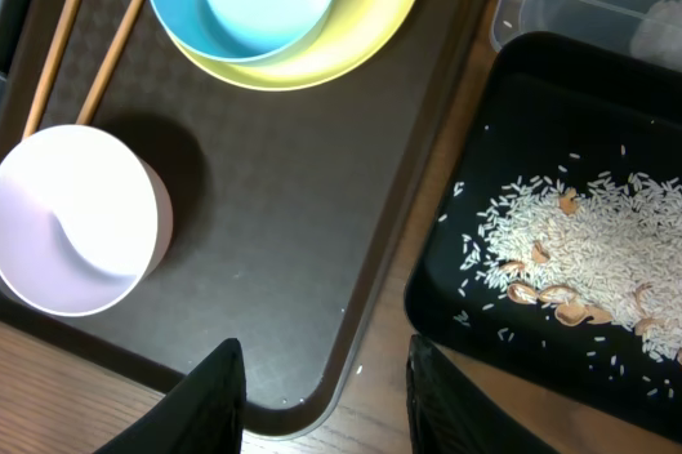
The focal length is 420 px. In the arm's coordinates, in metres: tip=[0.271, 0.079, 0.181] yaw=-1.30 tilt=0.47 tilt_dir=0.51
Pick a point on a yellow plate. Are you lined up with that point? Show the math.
Yellow plate: pixel (368, 10)
Spot straight below the gripper: (351, 279)
Error right in the picture ≈ 0.011 m
Error up in the picture ≈ 0.179 m
Picture right, in the arm's axes = (cos(yaw), sin(yaw)) = (cos(-1.30), sin(-1.30)) = (0.267, -0.964)
Picture up, in the arm's axes = (-sin(yaw), cos(yaw)) = (0.964, 0.267)
Move = error right * picture right + error up * picture up = 0.011 * (0.267, -0.964) + 0.179 * (0.964, 0.267) = (0.175, 0.037) m
Target = tip + move = (0.271, 0.079) + (0.175, 0.037) = (0.446, 0.116) m
Distance to move = sqrt(0.175^2 + 0.037^2) = 0.179 m
Lined up (within 0.02 m)? 0.179 >= 0.02, so no
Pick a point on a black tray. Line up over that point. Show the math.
Black tray: pixel (288, 168)
Spot straight below the gripper: (351, 279)
Error right in the picture ≈ -0.044 m
Error up in the picture ≈ 0.077 m
Picture right, in the arm's axes = (cos(yaw), sin(yaw)) = (cos(-1.30), sin(-1.30)) = (0.267, -0.964)
Picture up, in the arm's axes = (-sin(yaw), cos(yaw)) = (0.964, 0.267)
Move = error right * picture right + error up * picture up = -0.044 * (0.267, -0.964) + 0.077 * (0.964, 0.267) = (0.062, 0.063) m
Target = tip + move = (0.271, 0.079) + (0.062, 0.063) = (0.333, 0.142) m
Distance to move = sqrt(0.062^2 + 0.063^2) = 0.088 m
Already lined up (within 0.02 m)? 0.088 >= 0.02, so no
